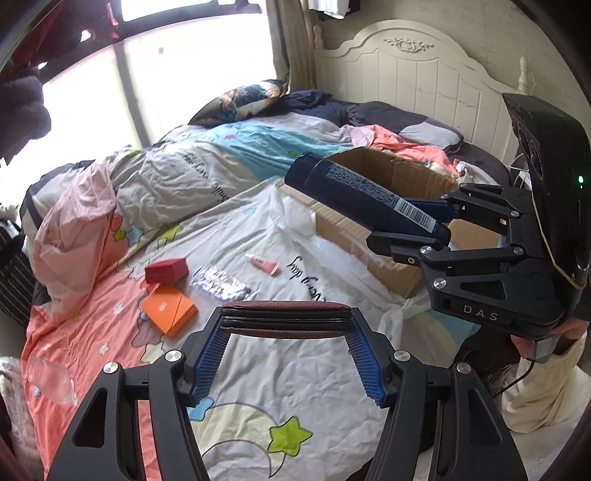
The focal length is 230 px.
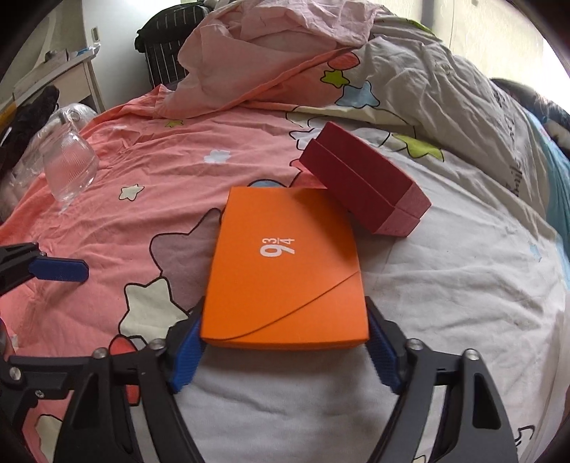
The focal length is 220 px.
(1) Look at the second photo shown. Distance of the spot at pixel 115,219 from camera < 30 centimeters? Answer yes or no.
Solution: Yes.
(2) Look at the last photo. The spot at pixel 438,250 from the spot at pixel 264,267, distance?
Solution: roughly 12.8 centimeters
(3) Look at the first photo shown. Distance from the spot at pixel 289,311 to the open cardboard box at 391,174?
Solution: Close to 43.0 centimeters.
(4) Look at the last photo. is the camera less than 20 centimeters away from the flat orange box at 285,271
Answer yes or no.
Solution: Yes.
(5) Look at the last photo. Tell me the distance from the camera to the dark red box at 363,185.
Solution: Around 10.4 centimeters.
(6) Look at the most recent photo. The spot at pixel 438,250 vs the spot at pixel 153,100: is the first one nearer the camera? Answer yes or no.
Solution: Yes.
